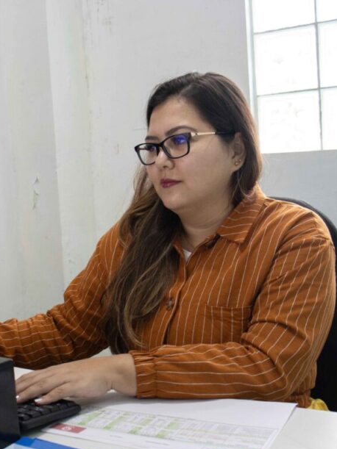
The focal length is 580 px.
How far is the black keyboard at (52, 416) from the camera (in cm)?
93.2
